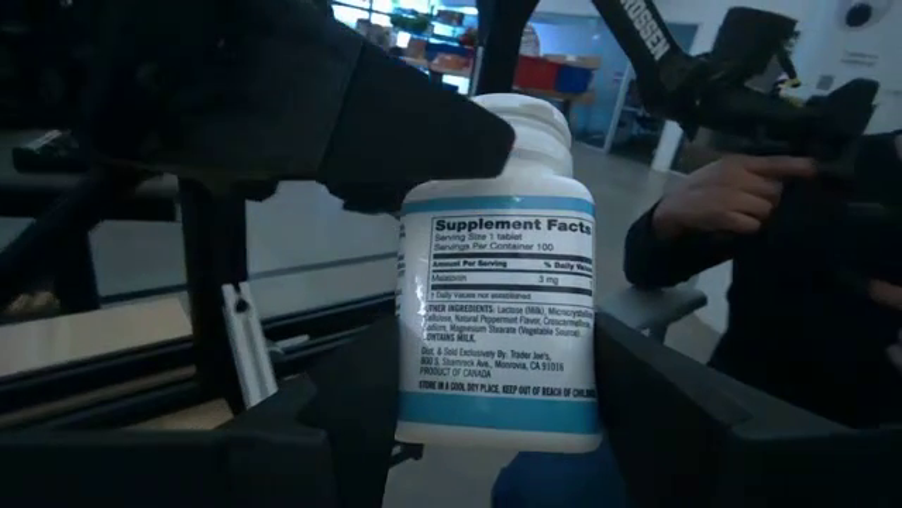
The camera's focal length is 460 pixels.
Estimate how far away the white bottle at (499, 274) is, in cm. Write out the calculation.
Actual size ≈ 8.2 cm
Endpoints: (498, 445), (501, 94)
Apparent size = √((501 − 498)² + (445 − 94)²) = 351 px
Depth = focal length × actual size / apparent size = 460 × 8.2 / 351 = 10.7 cm
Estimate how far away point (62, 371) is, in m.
0.349
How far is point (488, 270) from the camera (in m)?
0.101
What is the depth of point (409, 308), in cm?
10.3
